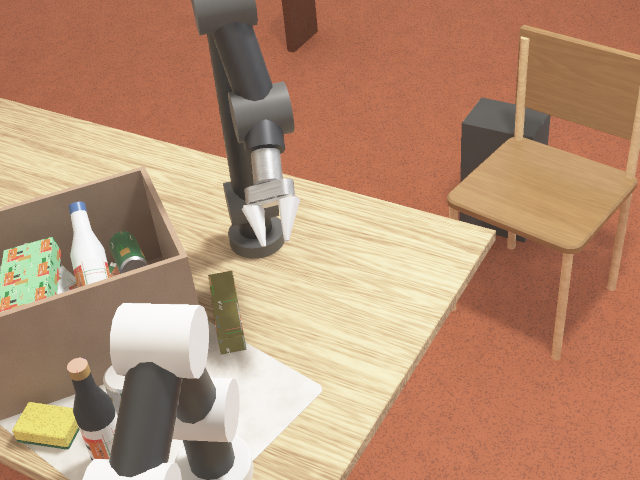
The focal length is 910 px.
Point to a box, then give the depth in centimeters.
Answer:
(29, 273), 157.8 centimeters

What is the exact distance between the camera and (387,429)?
266.4cm

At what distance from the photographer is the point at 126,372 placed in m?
1.146

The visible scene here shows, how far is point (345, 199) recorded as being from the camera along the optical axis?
1975 mm

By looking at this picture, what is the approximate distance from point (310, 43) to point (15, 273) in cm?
317.1

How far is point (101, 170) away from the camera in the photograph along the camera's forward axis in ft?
7.017

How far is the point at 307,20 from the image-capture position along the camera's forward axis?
4509 millimetres

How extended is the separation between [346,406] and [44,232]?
2.193 ft

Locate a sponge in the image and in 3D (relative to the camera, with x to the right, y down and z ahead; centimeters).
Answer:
(46, 426), at (-45.3, 30.9, 151.0)

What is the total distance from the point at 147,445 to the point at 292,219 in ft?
1.624

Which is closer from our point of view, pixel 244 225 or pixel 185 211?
pixel 244 225

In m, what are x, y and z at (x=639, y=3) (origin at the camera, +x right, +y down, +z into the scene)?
(1.607, -1.190, 4.585)

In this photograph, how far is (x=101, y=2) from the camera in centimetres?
512.4

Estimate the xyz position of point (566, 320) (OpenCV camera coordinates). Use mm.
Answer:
(796, 260, 2942)

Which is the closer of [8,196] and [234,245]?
[234,245]

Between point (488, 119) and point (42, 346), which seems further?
point (488, 119)

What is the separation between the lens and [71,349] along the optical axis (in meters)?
1.541

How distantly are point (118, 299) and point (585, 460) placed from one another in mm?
1557

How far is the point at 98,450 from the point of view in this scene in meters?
1.416
